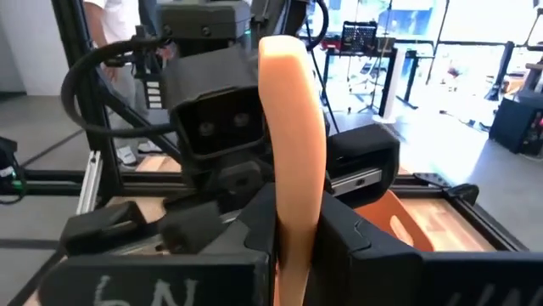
Depth to point x=402, y=178, please. Use mm. Format: JSON
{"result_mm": 661}
What distance is there between point x=506, y=183 and point x=402, y=178, in mm? Format: JSON
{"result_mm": 2387}
From the camera, how far is point x=475, y=195, in mm? Format: JSON
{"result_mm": 601}
Could you estimate how far point x=412, y=94 is from the camera, in mm? Format: JSON
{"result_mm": 3882}
For my depth test, please say which of point x=407, y=64 and point x=23, y=172 is the farther object. Format: JSON
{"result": "point x=407, y=64"}
Estimate the camera's range to point x=246, y=72. Use mm. Format: JSON
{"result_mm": 134}
What's the distance from my viewpoint to point x=506, y=183, in mm? Format: JSON
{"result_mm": 2324}
